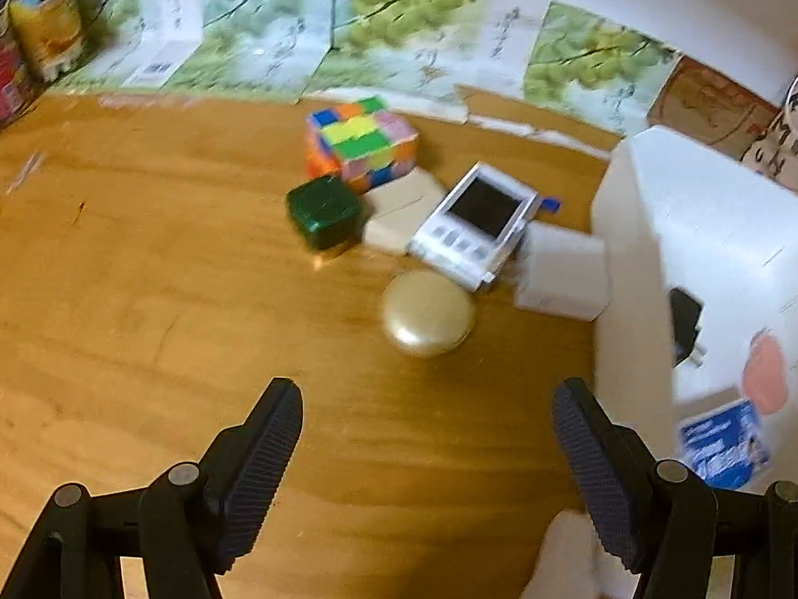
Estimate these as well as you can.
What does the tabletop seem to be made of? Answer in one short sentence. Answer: The tabletop seems to be made of wood.
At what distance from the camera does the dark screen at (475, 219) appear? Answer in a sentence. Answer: The camera sees the dark screen at (475, 219) at a depth of 27.7cm.
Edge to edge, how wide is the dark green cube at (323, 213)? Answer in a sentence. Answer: From the image, the width of the dark green cube at (323, 213) is estimated at 4.0cm.
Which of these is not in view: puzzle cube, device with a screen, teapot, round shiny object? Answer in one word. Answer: Teapot
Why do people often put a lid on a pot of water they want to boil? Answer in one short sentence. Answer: A lid keeps the heat in so the water boils faster.
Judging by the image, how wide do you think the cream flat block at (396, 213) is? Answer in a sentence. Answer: The cream flat block at (396, 213) has a width of 4.0cm.
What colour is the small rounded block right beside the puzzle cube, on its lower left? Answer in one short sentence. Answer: The small rounded block is dark green.
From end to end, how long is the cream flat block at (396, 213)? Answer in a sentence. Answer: The span of the cream flat block at (396, 213) along its longest direction is 6.3cm.
